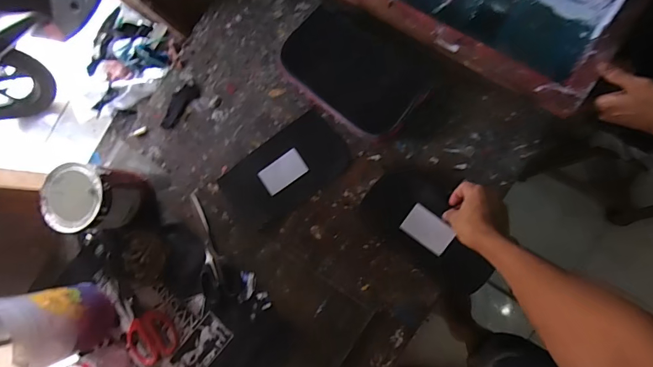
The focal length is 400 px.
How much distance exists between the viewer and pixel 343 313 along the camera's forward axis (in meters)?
0.69

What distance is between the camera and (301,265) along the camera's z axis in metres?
0.71

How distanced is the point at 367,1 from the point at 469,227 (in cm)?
40.9

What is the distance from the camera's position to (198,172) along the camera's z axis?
2.466 feet

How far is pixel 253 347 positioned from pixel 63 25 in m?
1.22

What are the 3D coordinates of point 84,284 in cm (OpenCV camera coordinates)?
(-45.4, 18.9, 75.4)

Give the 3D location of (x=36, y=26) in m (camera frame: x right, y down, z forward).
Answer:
(-0.815, -0.442, 1.129)

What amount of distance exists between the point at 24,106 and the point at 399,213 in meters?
1.53

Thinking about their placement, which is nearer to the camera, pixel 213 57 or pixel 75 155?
pixel 213 57

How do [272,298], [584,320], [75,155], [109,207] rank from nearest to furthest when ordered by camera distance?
[584,320] → [109,207] → [272,298] → [75,155]

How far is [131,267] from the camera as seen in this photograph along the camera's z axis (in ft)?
2.38

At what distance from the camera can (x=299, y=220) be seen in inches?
28.10

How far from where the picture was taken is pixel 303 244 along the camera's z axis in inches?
27.98

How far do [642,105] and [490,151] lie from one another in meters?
0.21

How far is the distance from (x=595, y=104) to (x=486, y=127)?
6.13 inches

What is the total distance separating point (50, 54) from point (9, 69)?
124 mm

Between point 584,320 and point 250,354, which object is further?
point 250,354

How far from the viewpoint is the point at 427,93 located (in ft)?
2.17

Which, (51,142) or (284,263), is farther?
(51,142)

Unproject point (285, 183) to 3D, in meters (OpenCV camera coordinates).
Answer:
(-0.073, 0.000, 0.723)

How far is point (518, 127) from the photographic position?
66.1 cm

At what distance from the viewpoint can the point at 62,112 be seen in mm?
1540

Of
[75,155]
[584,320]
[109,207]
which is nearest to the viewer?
[584,320]
